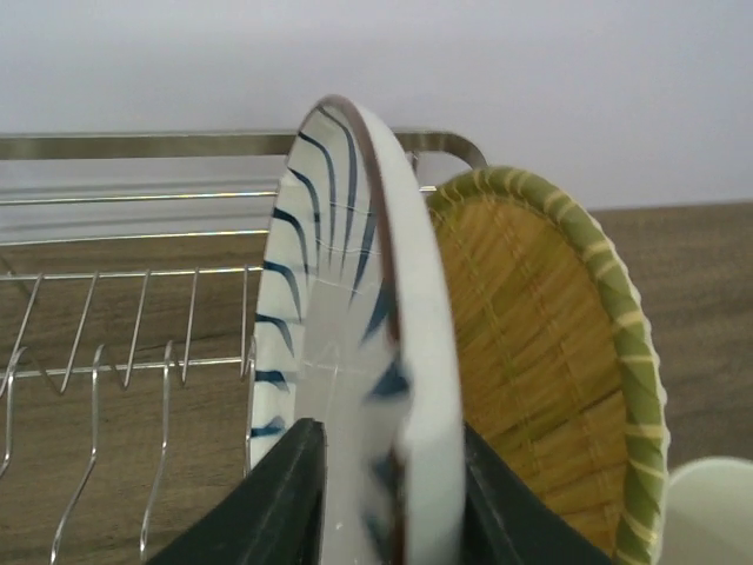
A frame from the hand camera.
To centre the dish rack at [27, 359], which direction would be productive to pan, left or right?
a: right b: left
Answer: b: left
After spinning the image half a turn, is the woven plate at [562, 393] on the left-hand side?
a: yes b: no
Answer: a: yes
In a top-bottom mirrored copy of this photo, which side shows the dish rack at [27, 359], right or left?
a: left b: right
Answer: a: left
